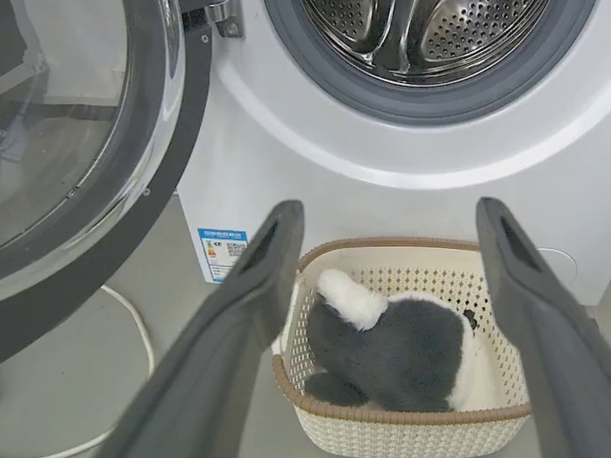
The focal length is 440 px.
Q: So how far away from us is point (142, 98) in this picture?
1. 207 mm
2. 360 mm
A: 2
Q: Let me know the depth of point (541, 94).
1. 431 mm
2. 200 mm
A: 1
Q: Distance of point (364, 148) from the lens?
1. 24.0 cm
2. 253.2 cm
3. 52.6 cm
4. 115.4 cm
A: 3
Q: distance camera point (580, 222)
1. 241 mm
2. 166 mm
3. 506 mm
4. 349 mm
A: 3
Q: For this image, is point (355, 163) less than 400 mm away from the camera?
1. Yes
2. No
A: 2
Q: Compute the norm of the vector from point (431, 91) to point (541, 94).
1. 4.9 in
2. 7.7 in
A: 1
